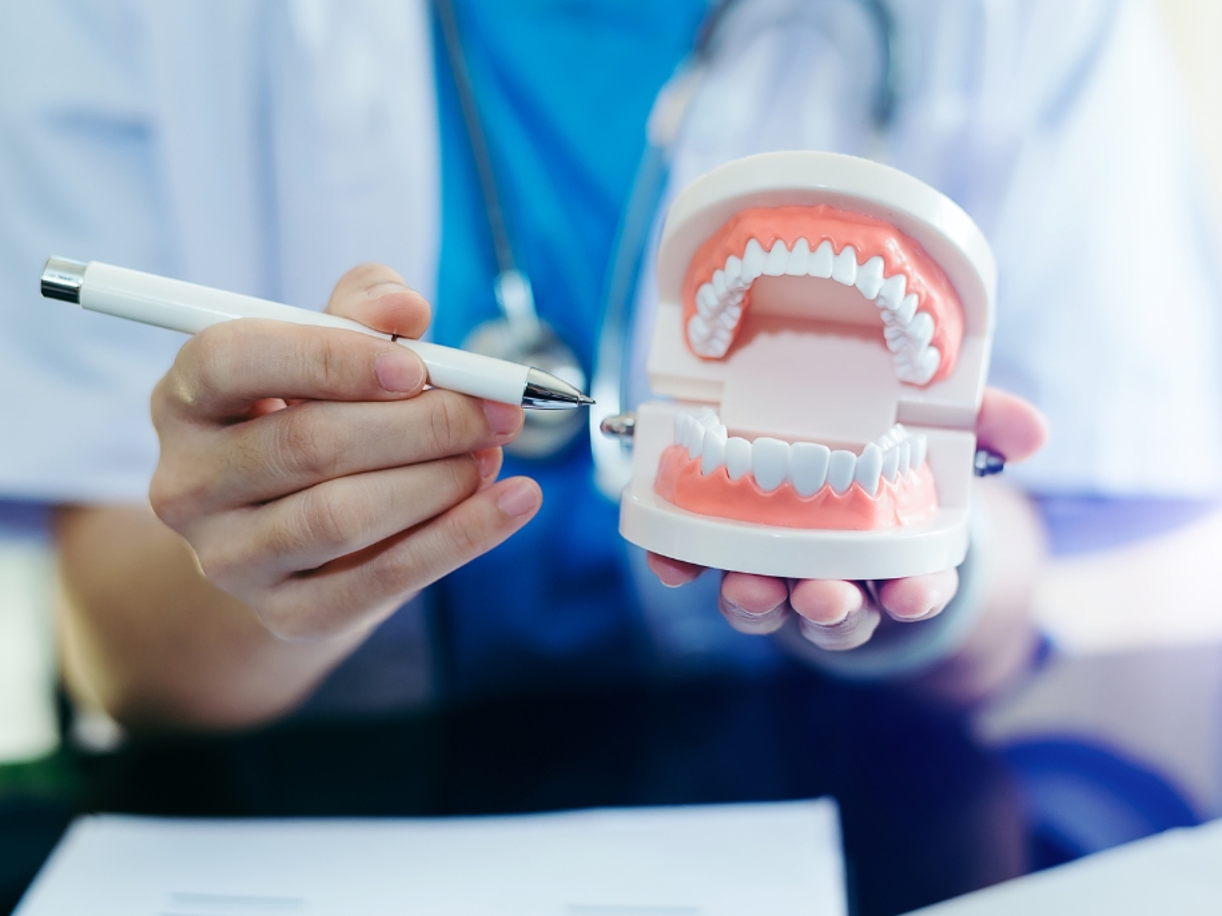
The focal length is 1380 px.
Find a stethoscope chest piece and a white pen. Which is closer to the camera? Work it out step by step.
Stethoscope chest piece: pixel (530, 353), depth ≈ 47.1 cm
White pen: pixel (235, 305), depth ≈ 31.4 cm
Depths: 31.4 < 47.1
Closer: white pen
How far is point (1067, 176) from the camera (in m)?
0.559
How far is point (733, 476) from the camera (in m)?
0.305
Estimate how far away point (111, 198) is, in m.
0.511
